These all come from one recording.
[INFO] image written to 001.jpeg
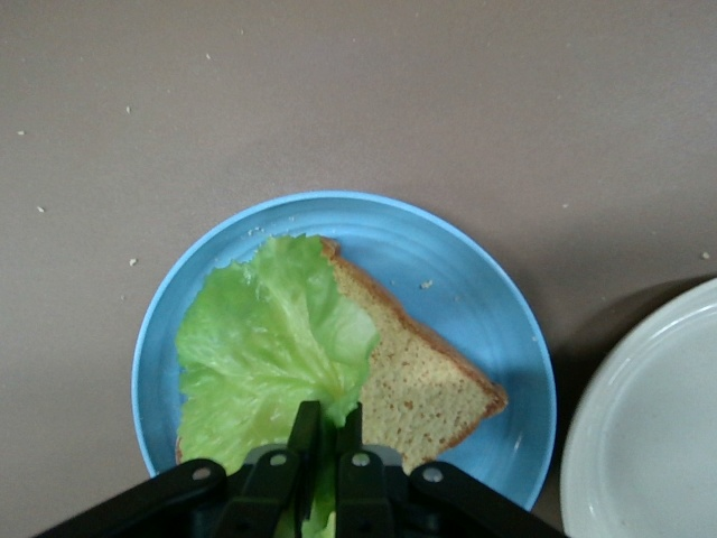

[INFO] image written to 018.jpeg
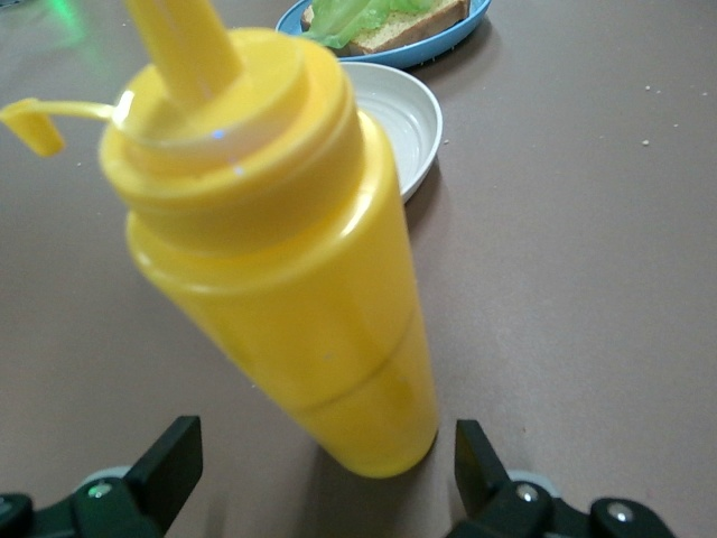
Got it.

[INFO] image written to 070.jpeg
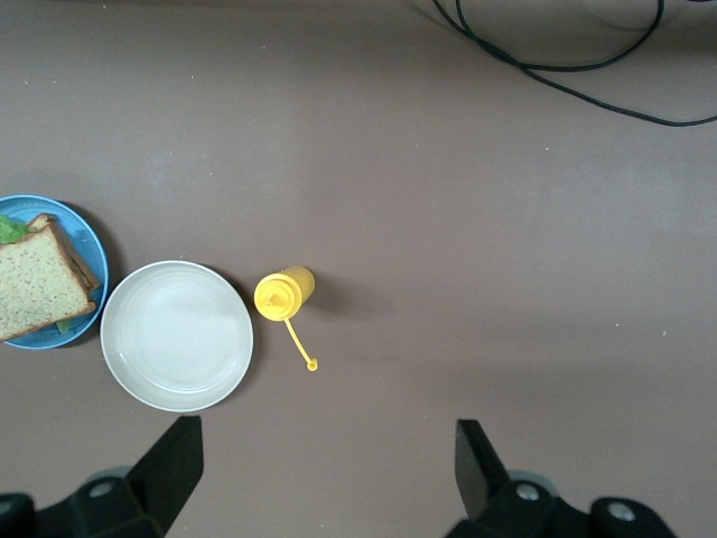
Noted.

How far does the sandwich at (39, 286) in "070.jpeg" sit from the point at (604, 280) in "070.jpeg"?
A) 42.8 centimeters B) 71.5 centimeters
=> B
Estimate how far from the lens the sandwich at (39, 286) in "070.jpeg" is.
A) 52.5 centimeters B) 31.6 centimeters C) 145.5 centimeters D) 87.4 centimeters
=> A
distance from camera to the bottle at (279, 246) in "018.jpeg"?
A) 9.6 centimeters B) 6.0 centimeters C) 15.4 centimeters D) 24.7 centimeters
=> B
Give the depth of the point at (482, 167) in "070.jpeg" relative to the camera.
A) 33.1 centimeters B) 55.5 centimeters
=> B
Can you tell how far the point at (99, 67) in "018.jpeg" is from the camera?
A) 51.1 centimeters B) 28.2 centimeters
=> A
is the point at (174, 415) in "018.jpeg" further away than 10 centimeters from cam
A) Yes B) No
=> A
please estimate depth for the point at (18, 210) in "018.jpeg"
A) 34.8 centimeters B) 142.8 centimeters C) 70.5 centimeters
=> A
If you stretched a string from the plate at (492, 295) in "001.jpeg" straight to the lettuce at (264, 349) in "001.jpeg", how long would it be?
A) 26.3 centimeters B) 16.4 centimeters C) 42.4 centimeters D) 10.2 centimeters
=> D
